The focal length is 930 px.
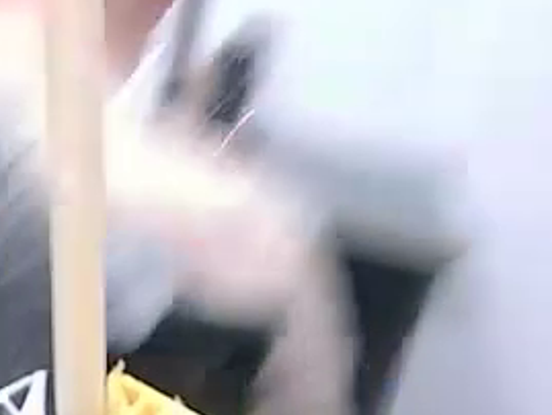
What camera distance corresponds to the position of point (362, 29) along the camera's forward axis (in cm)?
194.4

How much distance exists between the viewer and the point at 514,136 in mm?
1809

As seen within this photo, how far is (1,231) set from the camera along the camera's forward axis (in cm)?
38.3

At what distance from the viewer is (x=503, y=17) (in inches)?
71.27

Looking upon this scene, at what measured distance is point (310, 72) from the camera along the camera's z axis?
6.564ft

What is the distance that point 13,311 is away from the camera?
0.391 metres

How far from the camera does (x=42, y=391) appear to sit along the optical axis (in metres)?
0.118

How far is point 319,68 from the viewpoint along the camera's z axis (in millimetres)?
1994

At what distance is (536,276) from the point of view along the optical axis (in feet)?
5.677
